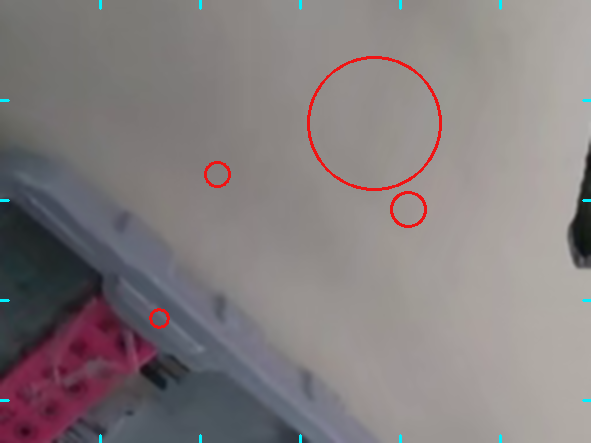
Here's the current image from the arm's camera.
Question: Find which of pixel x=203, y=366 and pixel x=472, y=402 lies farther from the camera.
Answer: Pixel x=472, y=402.

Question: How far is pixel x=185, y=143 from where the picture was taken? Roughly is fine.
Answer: Roughly 18 cm.

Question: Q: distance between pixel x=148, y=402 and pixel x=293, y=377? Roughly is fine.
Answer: Roughly 3 cm.

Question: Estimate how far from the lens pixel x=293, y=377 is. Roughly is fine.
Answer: Roughly 18 cm.

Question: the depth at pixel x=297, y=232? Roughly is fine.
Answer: Roughly 19 cm.

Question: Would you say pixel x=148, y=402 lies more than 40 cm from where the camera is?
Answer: No.

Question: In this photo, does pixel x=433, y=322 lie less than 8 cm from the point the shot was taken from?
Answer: No.

